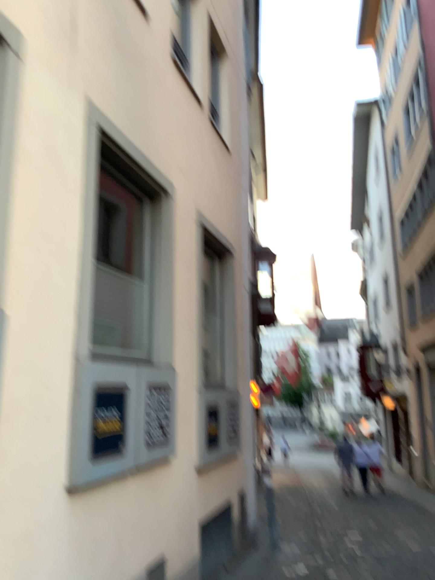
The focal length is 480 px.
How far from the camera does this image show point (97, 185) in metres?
3.73

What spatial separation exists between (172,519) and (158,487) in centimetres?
44

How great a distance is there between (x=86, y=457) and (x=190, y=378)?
6.08 ft

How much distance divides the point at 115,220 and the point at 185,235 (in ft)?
3.07

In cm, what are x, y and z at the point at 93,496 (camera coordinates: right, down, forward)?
(-75, 128, 290)

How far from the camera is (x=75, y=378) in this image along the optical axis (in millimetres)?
2766

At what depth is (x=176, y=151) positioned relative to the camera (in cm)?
464

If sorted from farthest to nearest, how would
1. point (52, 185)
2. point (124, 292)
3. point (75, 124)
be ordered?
point (124, 292) → point (75, 124) → point (52, 185)

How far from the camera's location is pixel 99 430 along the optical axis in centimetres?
295

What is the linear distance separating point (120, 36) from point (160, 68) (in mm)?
820

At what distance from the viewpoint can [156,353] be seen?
4.03 meters

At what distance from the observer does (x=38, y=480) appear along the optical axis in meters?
2.46

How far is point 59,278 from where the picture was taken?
274cm

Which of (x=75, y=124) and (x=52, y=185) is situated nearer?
(x=52, y=185)

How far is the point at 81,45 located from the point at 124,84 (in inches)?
23.5

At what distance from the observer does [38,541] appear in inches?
95.6

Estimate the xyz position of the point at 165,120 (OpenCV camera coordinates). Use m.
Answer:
(-0.48, -1.52, 4.46)

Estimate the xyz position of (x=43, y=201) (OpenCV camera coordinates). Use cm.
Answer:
(-95, -45, 263)

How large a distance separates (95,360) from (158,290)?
124 centimetres

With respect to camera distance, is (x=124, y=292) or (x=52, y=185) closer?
(x=52, y=185)

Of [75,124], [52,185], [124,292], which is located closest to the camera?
[52,185]

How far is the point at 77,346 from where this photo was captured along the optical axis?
2.81 metres
